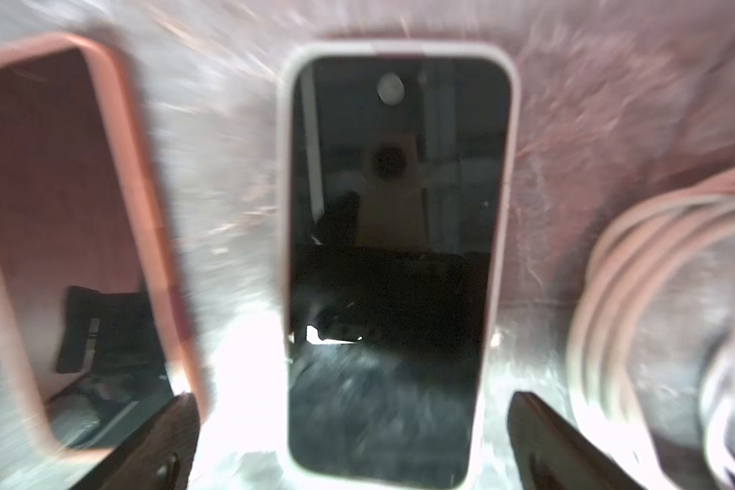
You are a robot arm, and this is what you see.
**my fingertips and the slim rectangular salmon-cased smartphone located at [47, 166]: how far apart in mm?**
143mm.

**How far ahead of the fingertips is the phone located at [401, 113], measured along the gripper's pointing direction in mm?**
55mm.

**teleop check: sideways distance from claw to the phone located at [401, 113] in mm?**
Right 17mm.

**Which vertical adjustment, up or down in the camera picture, aims the jaws straight at the phone located at [401, 113]?**
Up.

